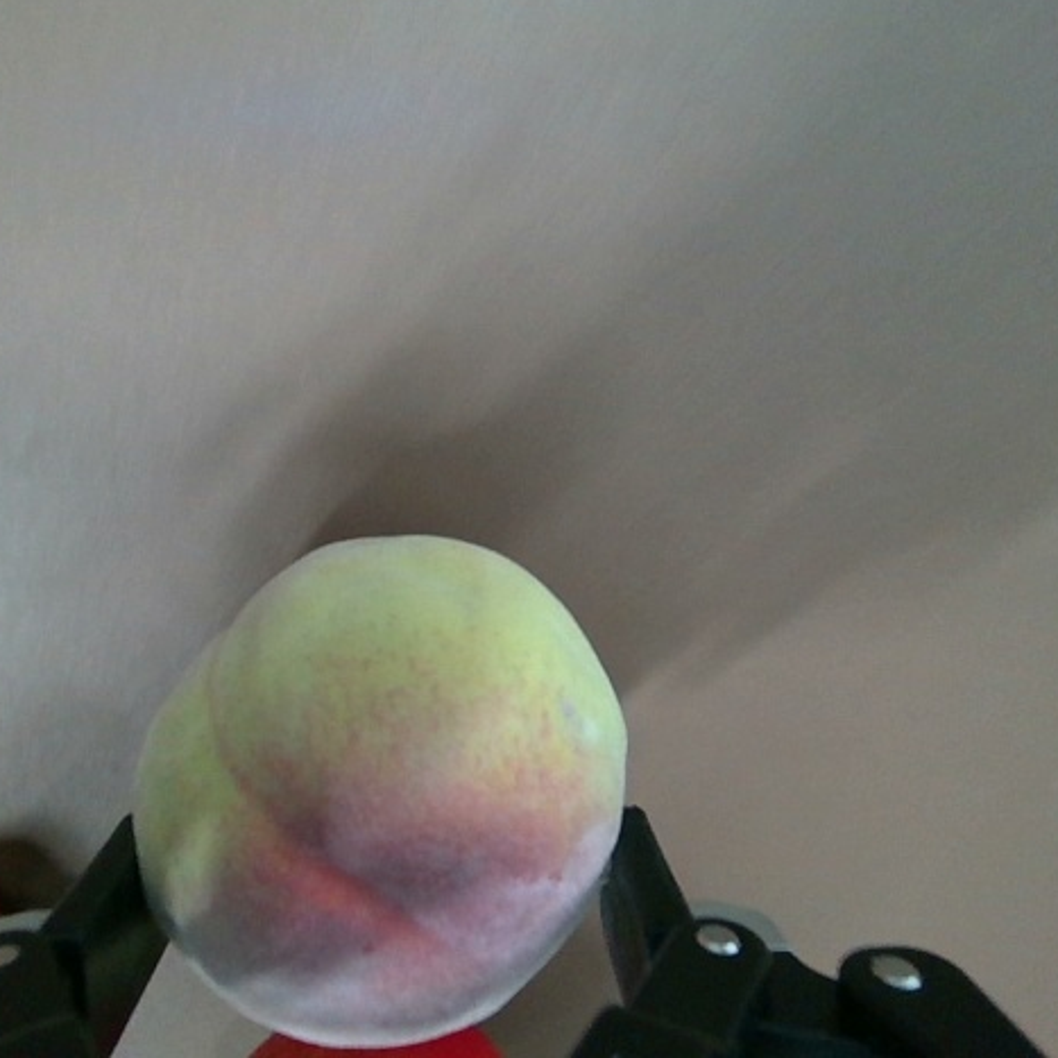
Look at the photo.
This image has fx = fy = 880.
the peach width, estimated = 7.5 cm
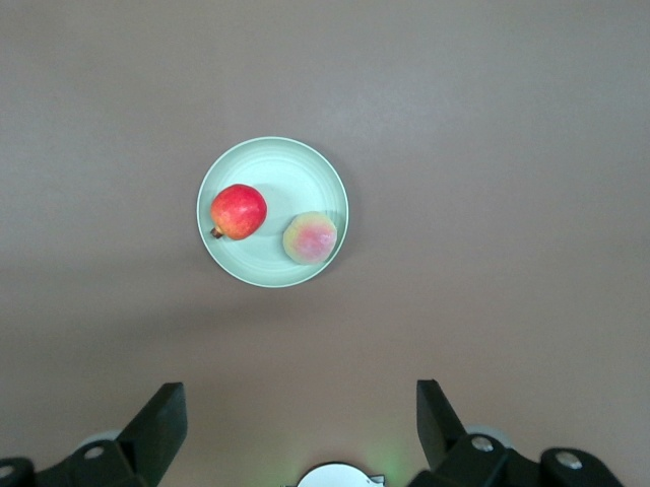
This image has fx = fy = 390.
the red apple at pixel (238, 210) width, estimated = 7.5 cm
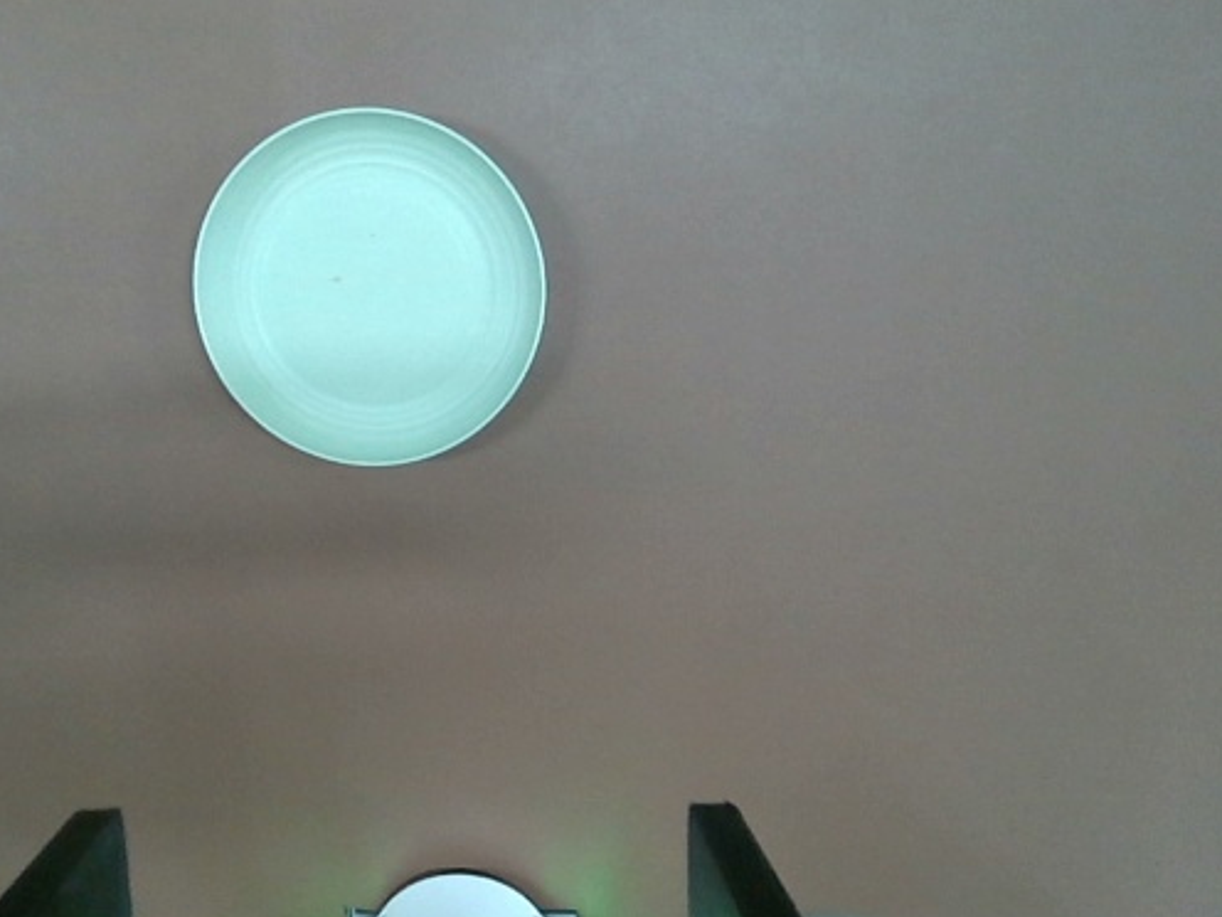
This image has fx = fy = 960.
the green plate width, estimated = 22.2 cm
